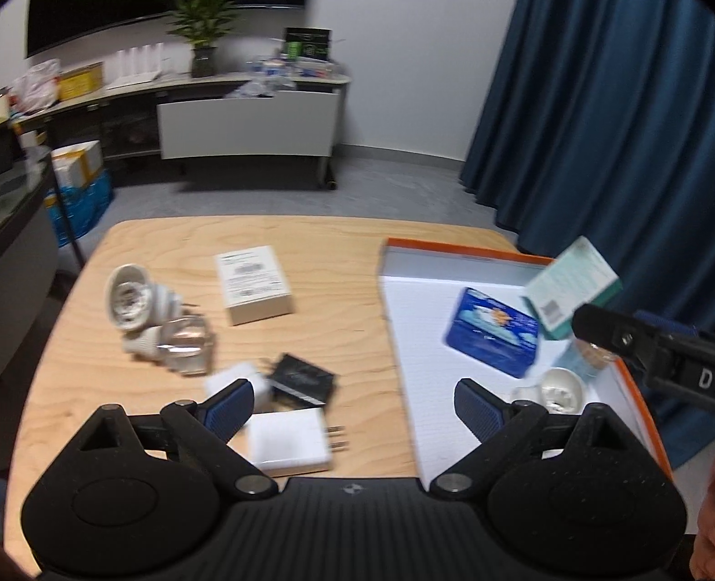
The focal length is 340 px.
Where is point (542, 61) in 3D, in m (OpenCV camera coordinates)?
(0.732, -0.927, 0.972)

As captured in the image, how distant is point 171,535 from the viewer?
1.54 inches

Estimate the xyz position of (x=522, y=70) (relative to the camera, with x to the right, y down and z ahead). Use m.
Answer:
(0.666, -0.908, 1.044)

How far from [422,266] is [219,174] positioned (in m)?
1.212

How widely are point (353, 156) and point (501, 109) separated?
745 millimetres

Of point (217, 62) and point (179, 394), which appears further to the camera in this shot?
point (217, 62)

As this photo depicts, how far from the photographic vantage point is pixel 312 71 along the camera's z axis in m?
1.050

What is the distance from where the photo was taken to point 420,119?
1.492 meters

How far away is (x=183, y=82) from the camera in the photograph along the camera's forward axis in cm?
89.5

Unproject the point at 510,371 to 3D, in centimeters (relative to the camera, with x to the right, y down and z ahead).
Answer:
(13.9, 7.2, 27.9)

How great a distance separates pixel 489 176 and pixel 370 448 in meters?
1.414

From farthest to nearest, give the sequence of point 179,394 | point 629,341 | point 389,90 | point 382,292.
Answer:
point 389,90 → point 382,292 → point 179,394 → point 629,341

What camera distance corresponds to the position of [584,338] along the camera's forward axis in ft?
0.439

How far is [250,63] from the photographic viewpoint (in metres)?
1.033

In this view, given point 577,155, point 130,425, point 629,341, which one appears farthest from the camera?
point 577,155

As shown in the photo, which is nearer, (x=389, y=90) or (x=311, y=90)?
(x=311, y=90)

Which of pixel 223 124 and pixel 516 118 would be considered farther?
pixel 516 118

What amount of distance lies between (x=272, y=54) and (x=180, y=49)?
1.317ft

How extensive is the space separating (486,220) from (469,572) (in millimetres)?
1469

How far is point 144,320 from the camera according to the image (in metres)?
0.221

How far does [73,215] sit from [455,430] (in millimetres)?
1210

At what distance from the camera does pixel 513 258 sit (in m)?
0.355

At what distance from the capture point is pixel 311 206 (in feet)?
3.891
